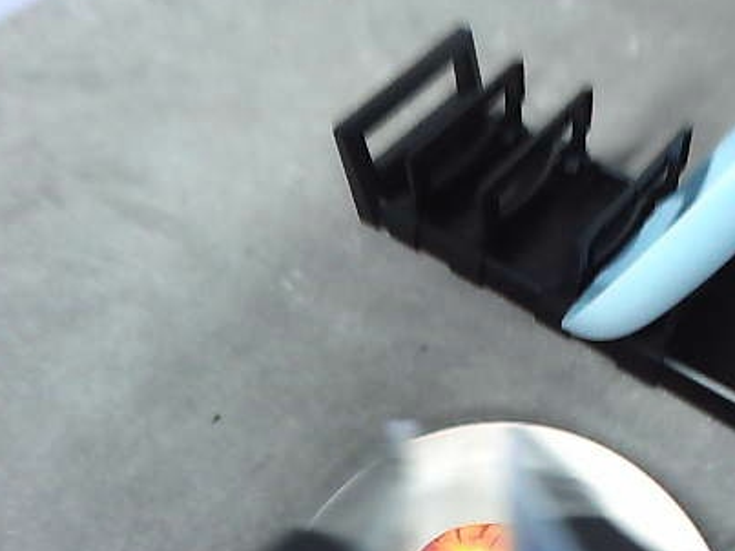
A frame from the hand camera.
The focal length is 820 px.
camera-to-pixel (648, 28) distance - 0.63 metres
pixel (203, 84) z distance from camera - 0.68 metres
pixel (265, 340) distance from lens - 0.50 metres
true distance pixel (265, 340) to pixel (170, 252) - 0.11 metres
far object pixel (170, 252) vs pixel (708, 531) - pixel (170, 252)
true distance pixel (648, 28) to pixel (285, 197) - 0.31 metres
